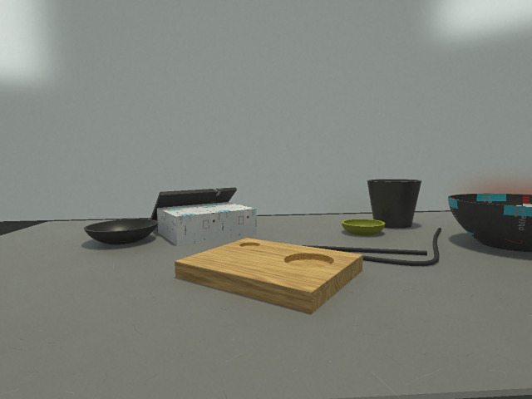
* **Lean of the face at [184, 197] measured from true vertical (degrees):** 54
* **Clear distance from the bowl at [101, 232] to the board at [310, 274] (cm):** 14
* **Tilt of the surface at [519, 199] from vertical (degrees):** 11
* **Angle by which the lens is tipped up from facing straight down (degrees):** 84
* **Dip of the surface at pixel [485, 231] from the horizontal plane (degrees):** 51
